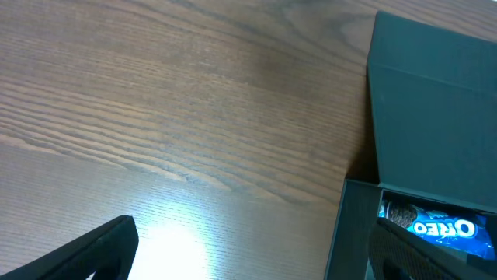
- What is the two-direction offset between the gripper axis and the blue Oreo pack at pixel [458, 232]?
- 259 millimetres to the right; 168 millimetres down
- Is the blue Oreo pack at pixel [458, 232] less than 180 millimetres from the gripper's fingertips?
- Nope
